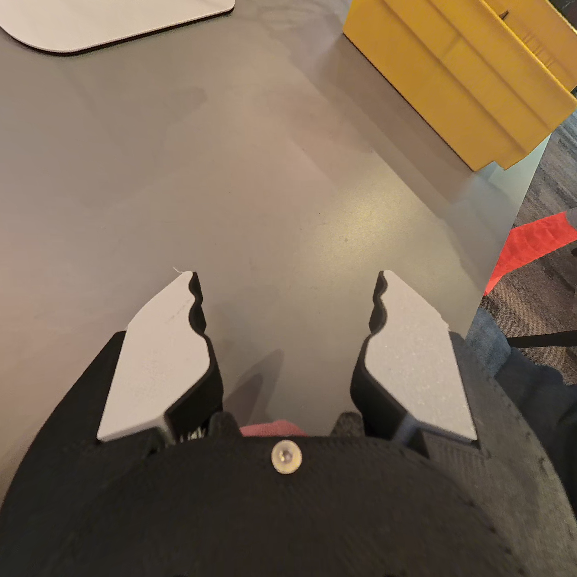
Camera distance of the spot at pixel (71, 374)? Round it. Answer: 5 in.
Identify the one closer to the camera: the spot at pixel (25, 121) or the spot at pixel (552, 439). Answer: The spot at pixel (25, 121).
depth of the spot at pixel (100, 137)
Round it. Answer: 7 in.
